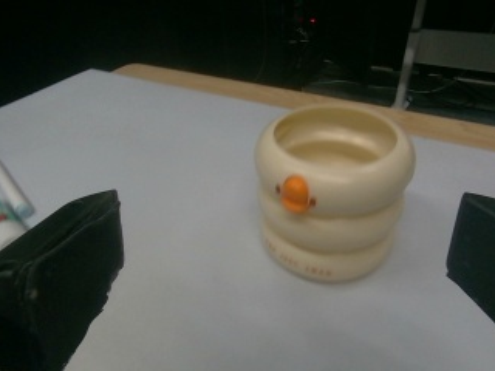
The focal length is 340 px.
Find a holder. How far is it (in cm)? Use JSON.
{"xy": [334, 194], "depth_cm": 18.9}
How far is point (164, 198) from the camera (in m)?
0.330
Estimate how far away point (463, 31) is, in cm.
140.9
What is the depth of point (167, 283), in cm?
25.3
